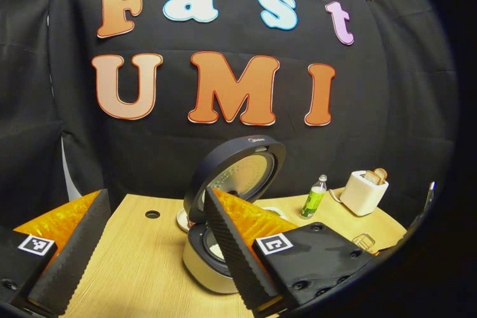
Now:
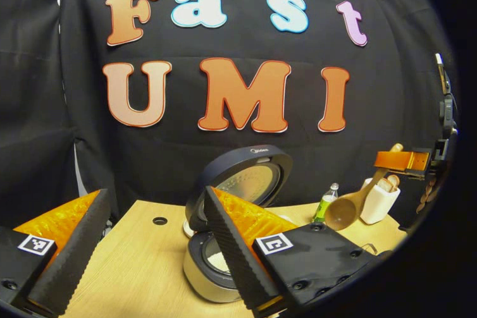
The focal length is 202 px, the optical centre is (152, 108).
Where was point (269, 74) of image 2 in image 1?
[258, 68]
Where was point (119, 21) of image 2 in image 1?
[110, 13]
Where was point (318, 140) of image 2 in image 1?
[304, 133]
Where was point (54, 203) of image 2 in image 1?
[44, 199]
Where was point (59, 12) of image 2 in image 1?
[48, 3]
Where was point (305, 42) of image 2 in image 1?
[293, 38]
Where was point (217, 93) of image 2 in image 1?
[208, 86]
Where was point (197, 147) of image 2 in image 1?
[186, 139]
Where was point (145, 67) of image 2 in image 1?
[136, 59]
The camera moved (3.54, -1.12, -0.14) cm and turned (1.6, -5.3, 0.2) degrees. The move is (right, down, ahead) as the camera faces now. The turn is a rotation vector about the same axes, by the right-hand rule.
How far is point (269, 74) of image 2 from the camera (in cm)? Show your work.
In image 1: (258, 68)
Lens distortion: too large to triangulate
Depth ≈ 69.1 cm
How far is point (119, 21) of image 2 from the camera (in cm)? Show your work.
In image 1: (110, 13)
Lens distortion: too large to triangulate
Depth ≈ 91.0 cm
